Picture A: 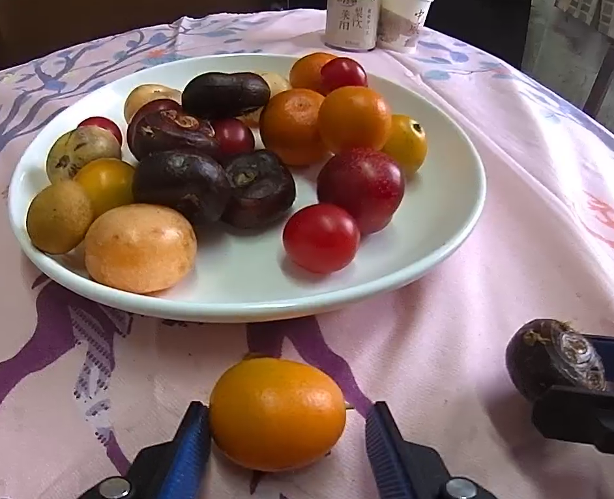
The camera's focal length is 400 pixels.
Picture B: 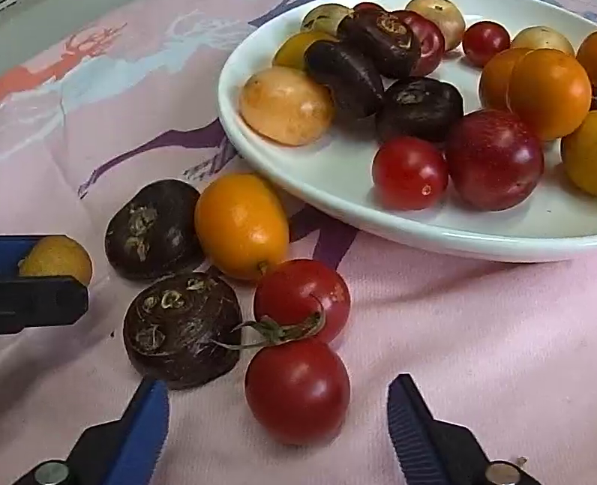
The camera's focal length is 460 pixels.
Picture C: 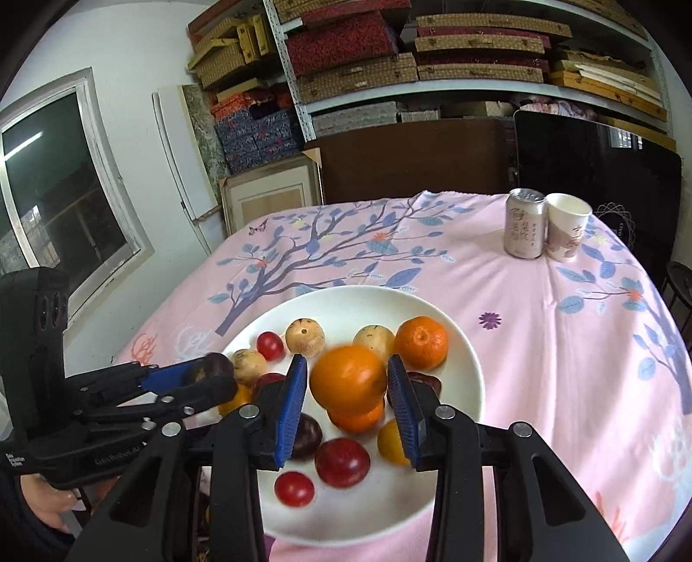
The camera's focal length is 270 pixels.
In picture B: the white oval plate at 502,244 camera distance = 12.9 cm
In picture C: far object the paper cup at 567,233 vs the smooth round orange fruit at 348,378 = The paper cup
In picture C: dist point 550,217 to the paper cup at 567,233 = 3.3 cm
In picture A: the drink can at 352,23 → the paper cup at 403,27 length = 6.8 cm
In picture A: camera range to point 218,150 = 17.4 cm
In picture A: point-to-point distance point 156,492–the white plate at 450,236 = 13.6 cm
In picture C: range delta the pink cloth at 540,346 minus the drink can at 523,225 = -8.2 cm
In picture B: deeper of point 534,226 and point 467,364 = Point 534,226
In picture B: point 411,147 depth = 16.6 cm
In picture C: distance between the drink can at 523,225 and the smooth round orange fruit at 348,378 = 32.7 cm
